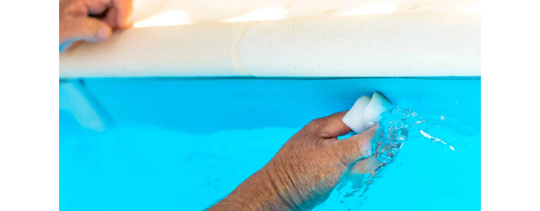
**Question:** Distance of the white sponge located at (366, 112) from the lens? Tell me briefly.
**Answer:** Roughly 27.8 in.

